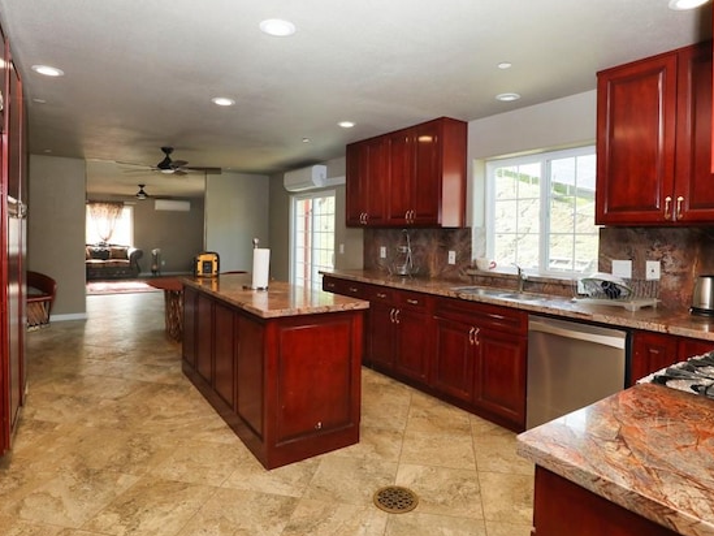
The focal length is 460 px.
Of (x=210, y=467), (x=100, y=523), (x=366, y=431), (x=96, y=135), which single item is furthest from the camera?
(x=96, y=135)

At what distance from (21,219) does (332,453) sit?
256 centimetres

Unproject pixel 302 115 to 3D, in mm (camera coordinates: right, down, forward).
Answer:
(-473, -1329, 4005)

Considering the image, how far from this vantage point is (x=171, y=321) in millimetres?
5492

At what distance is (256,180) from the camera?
8085 mm

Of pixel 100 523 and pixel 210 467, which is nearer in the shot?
pixel 100 523

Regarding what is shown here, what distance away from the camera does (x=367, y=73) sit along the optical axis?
9.60 feet

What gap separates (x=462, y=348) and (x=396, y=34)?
2.16 metres

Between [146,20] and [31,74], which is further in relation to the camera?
[31,74]

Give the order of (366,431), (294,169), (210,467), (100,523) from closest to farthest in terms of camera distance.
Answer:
(100,523)
(210,467)
(366,431)
(294,169)

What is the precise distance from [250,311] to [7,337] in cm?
127

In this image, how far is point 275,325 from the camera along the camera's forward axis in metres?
2.56

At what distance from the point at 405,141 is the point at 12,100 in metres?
2.99

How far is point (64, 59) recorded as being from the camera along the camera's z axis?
280 centimetres

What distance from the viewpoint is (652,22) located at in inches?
85.4

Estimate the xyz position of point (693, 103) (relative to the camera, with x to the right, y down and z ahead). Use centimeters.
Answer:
(179, -88, 241)

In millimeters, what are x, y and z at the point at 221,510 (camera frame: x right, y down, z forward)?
(-632, 1134, 2198)

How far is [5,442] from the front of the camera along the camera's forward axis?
8.18 ft

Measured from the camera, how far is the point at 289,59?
107 inches

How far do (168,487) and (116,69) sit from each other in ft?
8.22

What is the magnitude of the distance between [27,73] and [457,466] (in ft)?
12.1

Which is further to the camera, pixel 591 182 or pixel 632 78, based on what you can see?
pixel 591 182

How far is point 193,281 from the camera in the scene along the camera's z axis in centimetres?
385
